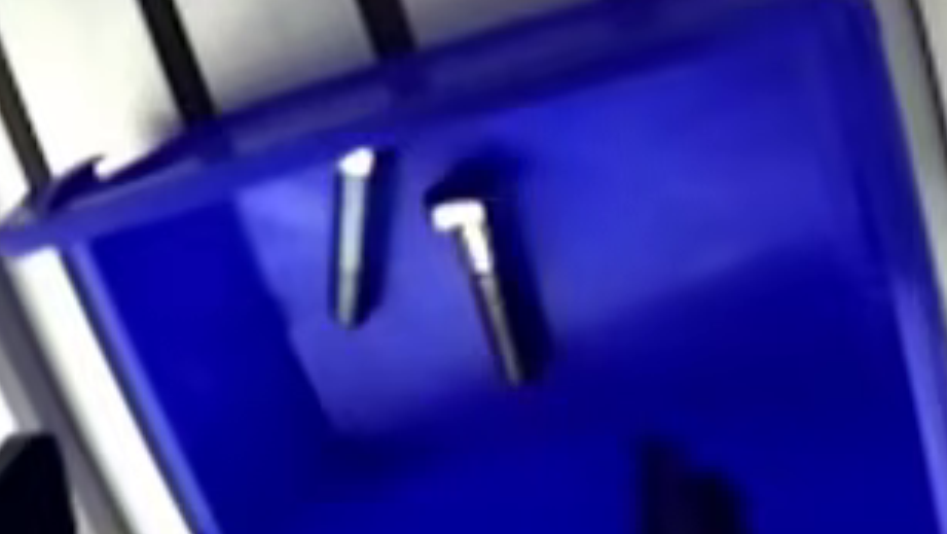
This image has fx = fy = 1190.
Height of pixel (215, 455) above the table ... 3.1 cm.
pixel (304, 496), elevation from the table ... 1.8 cm.
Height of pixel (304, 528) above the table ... 2.8 cm.
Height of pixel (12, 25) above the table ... 0.0 cm.
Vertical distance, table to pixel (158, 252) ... 2.3 cm.
